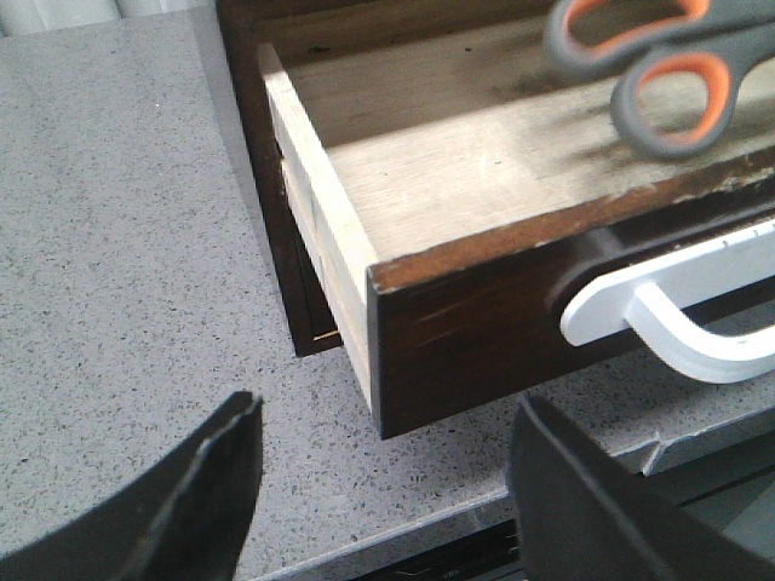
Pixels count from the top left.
1. Poking the scissors seen at (717, 39) so it moves away from the image's vertical centre line: left or right side?
left
2. If the white curved handle seen at (706, 356) were moved to exactly where the scissors seen at (717, 39) is, would it look smaller in the photo?
yes
3. If the camera may only move in a straight line, which of the scissors seen at (717, 39) or the white curved handle seen at (706, 356) is the longer trip to bump?
the scissors
4. For the shortest reach from an image edge to the scissors seen at (717, 39), should the arm enter from the left or right edge?
right
